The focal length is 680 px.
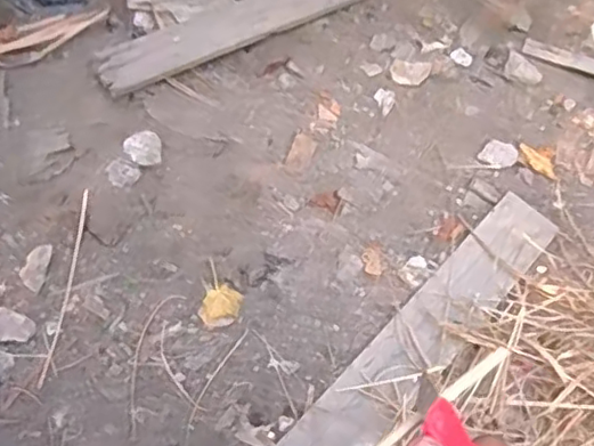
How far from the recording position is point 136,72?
1187mm

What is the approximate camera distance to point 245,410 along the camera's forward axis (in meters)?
0.925

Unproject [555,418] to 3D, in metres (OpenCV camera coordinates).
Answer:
(0.349, 0.265, 0.899)

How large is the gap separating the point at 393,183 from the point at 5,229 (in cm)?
63.6

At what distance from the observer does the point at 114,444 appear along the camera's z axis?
87.1cm

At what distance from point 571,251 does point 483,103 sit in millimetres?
320

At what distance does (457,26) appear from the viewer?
1.352 m

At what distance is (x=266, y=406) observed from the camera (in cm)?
93.1

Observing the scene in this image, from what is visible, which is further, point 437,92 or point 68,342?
point 437,92

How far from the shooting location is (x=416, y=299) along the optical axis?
105.5cm

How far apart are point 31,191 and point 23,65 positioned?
0.843ft

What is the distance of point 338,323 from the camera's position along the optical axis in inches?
40.44

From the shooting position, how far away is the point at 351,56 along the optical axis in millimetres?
1296

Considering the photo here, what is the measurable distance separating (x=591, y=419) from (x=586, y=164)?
504 millimetres

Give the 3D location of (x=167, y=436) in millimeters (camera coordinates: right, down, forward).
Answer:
(-177, 291, 884)

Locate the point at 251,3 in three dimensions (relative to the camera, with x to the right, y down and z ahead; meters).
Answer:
(-0.085, -0.388, 1.295)

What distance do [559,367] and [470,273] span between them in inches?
8.20

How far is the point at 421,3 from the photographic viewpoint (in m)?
1.377

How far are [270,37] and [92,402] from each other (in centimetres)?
72.9

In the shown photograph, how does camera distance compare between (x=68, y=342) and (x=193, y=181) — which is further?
(x=193, y=181)

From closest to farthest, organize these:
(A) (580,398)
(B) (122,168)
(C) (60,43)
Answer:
1. (A) (580,398)
2. (B) (122,168)
3. (C) (60,43)

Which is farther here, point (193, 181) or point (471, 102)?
point (471, 102)

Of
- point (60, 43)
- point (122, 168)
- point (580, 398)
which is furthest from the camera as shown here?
point (60, 43)
